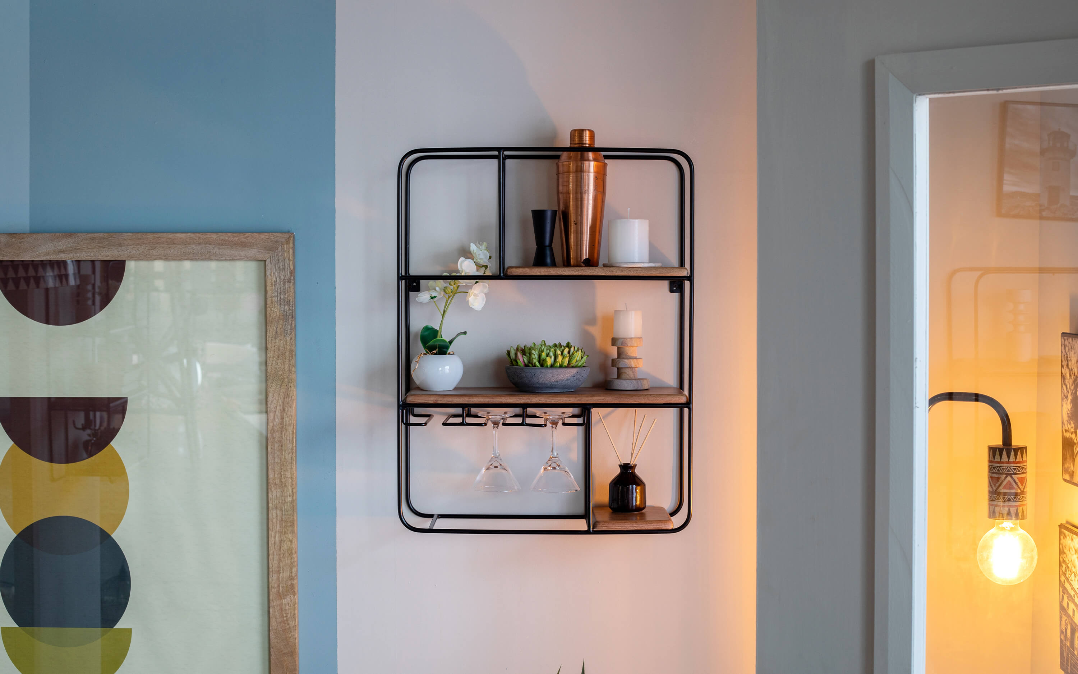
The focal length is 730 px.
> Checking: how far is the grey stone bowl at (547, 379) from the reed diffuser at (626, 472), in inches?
~10 in
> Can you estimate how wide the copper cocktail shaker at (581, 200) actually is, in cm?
~9 cm
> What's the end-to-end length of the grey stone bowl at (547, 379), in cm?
~15 cm
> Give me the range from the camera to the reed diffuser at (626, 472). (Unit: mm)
~1398 mm
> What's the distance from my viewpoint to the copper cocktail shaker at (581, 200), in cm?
~135 cm
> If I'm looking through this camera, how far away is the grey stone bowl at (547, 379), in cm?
~133 cm
